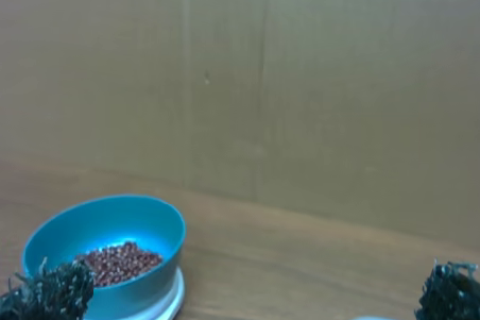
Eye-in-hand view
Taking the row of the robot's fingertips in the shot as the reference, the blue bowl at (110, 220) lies above it.
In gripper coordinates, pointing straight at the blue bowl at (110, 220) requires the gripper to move down.
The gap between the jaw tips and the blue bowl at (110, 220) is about 42 cm.
